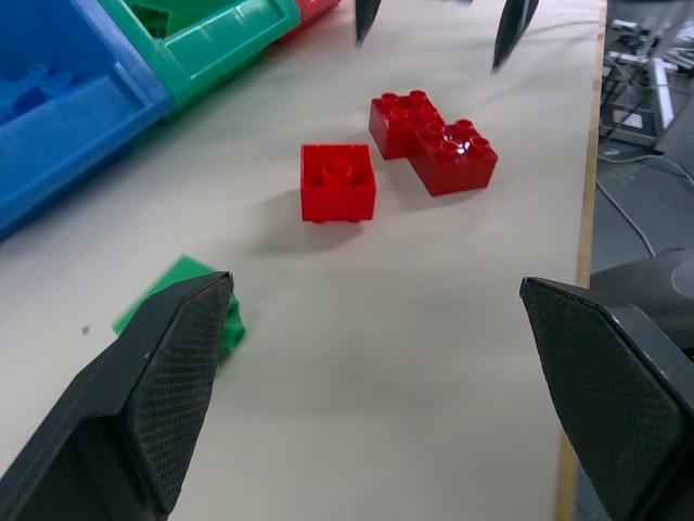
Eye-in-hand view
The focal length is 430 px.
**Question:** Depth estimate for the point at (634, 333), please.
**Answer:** 6.9 cm

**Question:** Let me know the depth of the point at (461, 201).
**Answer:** 20.8 cm

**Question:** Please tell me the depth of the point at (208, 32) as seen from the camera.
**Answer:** 22.7 cm

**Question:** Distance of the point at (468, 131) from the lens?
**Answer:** 21.4 cm

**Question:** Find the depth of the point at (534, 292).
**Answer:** 9.9 cm

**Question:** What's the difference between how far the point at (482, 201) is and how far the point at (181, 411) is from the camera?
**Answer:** 13.6 cm

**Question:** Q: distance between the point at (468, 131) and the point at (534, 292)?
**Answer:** 13.7 cm

